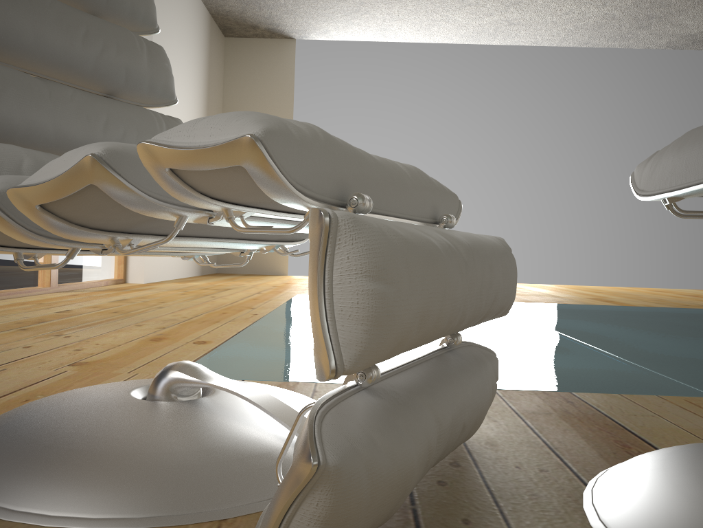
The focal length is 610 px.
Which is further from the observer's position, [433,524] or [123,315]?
[123,315]

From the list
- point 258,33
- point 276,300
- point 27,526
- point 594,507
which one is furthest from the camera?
point 258,33

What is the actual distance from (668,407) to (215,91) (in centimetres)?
556

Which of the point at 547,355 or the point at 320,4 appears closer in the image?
the point at 547,355

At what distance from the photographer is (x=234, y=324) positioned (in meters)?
2.15

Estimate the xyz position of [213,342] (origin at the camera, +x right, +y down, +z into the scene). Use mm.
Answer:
(-388, 273, 1717)

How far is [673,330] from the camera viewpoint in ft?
7.92

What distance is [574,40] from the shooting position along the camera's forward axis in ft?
20.0

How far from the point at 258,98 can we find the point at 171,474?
600 centimetres

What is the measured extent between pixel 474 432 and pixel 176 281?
4.08 metres

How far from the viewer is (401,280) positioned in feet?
1.52

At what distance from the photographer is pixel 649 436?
3.08 ft

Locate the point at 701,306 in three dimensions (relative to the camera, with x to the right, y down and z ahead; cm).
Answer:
(217, 38, 377)

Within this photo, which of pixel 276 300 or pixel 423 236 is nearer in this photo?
pixel 423 236

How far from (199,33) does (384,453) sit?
5451mm

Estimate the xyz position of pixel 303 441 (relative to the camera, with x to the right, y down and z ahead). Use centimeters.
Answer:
(-4, 15, 45)

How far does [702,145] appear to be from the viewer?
653mm

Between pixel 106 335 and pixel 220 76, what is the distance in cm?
487

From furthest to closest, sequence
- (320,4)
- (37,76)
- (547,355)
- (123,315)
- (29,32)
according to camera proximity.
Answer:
(320,4), (123,315), (547,355), (37,76), (29,32)

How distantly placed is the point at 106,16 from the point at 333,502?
104 centimetres

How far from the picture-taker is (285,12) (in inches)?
221

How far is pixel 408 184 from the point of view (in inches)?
29.6

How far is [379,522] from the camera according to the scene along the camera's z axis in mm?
522
